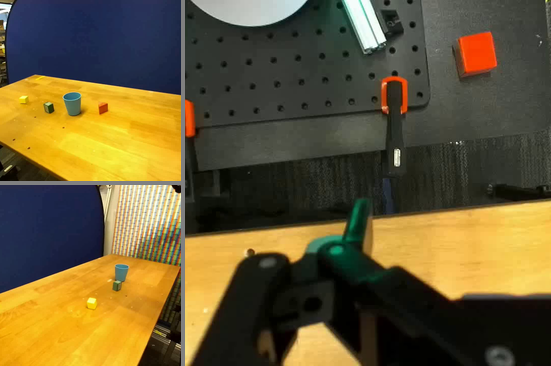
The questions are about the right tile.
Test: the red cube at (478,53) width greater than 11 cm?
no
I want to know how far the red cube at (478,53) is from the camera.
The red cube at (478,53) has a depth from the camera of 41.3 cm.
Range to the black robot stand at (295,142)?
The camera is separated from the black robot stand at (295,142) by 41.8 cm.
